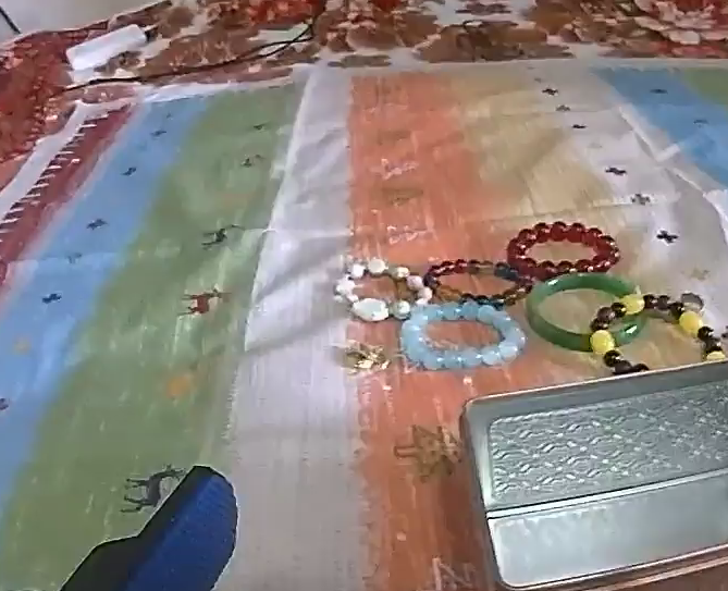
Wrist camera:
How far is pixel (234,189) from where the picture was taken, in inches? 23.4
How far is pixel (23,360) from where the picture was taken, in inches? 16.3
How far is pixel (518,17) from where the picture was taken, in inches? 38.9
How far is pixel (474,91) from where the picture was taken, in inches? 29.7
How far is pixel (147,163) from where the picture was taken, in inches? 26.5
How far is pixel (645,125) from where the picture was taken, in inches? 25.0
